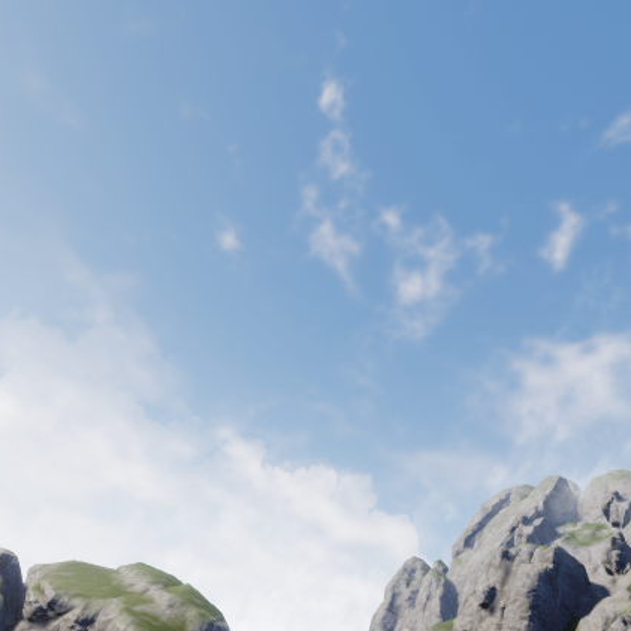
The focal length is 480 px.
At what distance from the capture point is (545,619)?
66.9 m

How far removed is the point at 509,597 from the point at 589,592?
1561 cm

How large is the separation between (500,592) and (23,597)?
70.2 metres

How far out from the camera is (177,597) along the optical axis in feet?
201

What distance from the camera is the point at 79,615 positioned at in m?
56.6

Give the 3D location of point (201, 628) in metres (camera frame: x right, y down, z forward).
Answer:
(-14.02, 38.62, 56.34)

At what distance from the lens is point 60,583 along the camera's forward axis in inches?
2457

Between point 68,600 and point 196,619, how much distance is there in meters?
16.6

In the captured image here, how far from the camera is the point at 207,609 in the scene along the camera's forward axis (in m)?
61.6

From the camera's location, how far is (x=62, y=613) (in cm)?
5745

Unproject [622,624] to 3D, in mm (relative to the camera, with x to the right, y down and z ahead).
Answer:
(35622, 35910, 52710)

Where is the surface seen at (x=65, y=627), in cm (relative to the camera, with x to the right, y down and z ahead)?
(-3009, 3765, 5534)

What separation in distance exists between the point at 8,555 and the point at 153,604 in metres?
21.6

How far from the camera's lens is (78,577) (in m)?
65.9

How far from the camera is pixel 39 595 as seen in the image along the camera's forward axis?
197 ft

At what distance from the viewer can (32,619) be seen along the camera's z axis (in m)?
57.0
